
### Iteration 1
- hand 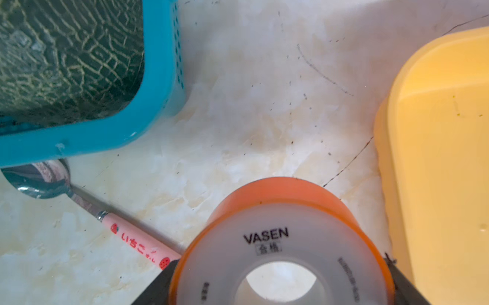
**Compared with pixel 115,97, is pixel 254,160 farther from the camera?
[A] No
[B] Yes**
B

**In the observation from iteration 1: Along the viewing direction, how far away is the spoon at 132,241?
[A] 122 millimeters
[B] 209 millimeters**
B

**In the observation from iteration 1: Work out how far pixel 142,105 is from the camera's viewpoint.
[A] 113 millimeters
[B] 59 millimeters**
A


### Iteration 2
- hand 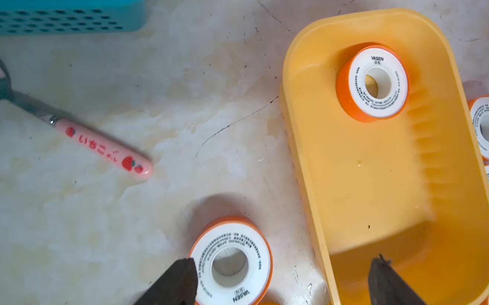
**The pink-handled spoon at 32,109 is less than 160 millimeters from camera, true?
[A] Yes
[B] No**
B

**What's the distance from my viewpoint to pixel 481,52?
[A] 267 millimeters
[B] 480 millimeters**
A

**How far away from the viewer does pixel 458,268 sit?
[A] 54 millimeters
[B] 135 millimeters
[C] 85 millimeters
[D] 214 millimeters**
D

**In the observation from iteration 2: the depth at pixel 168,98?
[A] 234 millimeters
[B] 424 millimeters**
A


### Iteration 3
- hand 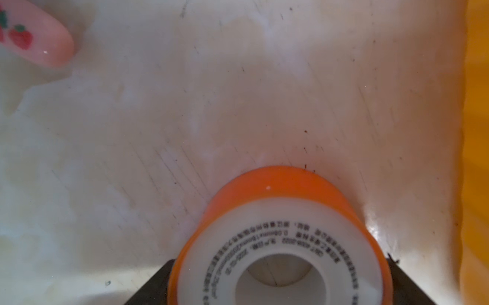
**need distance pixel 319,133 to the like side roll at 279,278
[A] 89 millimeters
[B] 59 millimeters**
B

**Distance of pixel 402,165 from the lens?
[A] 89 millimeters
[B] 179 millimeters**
A

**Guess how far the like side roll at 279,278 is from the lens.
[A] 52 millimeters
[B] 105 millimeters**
B

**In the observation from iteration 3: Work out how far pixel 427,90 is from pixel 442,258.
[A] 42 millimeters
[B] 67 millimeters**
B

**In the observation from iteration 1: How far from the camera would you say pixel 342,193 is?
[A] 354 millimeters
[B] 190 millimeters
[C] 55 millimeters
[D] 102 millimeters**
B


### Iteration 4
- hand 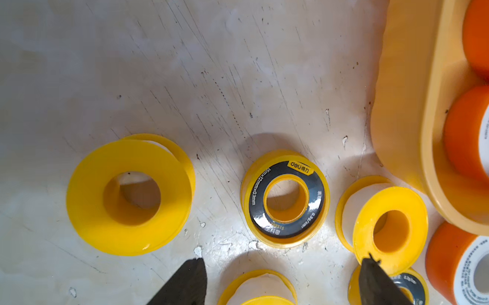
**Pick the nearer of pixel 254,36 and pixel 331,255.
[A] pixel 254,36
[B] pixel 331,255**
A


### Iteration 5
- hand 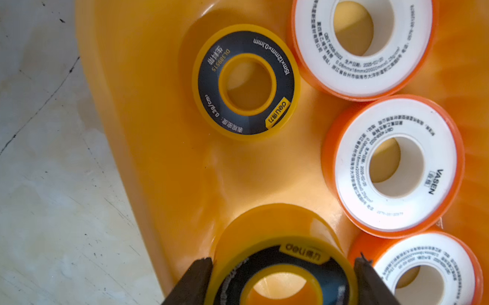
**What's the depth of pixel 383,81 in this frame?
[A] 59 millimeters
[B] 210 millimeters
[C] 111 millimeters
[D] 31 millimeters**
C


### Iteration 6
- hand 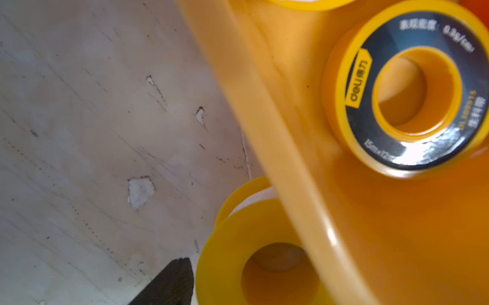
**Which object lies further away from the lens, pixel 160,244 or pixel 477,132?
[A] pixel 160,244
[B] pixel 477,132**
A

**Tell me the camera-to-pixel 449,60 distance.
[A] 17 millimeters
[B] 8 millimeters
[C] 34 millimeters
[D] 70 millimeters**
D

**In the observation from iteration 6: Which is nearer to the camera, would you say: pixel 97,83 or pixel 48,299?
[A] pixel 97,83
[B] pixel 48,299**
A

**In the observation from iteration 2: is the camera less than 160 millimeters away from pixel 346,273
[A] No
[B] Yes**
A

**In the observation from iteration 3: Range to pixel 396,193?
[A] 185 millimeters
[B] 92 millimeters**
B

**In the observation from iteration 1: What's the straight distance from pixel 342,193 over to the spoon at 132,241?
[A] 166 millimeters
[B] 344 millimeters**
A

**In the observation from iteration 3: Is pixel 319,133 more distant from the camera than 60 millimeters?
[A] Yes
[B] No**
A

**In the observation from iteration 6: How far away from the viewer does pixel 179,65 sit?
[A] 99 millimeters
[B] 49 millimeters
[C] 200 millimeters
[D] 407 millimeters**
A

